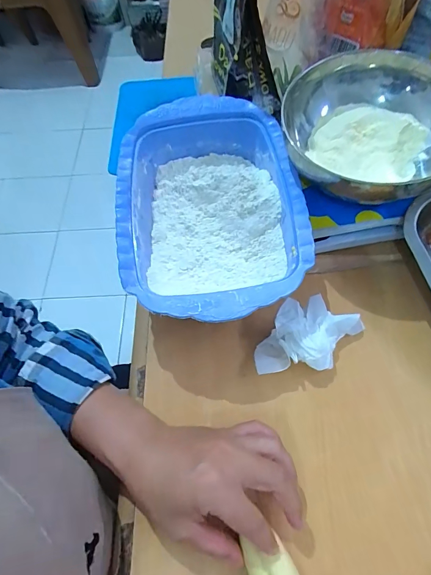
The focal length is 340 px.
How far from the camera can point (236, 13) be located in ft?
1.201

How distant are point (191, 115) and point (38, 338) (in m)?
0.288

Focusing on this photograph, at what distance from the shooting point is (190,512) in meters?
0.228

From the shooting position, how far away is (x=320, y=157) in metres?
0.351

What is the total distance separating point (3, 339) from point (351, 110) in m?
0.411

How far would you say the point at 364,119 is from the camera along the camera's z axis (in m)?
0.361

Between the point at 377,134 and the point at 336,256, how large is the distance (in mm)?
136

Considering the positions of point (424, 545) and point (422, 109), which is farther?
point (422, 109)

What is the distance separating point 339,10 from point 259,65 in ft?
0.341

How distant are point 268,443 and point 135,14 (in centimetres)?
215.6

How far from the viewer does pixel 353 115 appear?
36.3 centimetres

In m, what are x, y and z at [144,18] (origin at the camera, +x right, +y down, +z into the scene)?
(-0.344, -1.329, 1.747)

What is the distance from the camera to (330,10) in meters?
0.382

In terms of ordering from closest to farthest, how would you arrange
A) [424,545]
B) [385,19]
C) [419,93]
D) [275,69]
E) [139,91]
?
[424,545], [419,93], [385,19], [275,69], [139,91]

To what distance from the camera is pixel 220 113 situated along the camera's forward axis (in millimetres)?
394

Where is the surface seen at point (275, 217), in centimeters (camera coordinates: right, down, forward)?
(6.2, -7.2, 35.0)

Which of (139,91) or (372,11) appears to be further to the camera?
(139,91)

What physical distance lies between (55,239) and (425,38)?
1.489 m

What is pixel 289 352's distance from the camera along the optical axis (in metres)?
0.300

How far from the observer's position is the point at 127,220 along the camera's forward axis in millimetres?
334

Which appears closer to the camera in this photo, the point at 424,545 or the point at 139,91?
the point at 424,545

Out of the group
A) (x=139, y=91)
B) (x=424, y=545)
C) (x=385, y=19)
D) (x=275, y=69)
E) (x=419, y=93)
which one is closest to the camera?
(x=424, y=545)

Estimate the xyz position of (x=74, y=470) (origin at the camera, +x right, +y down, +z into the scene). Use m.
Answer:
(-0.100, 0.131, 0.244)
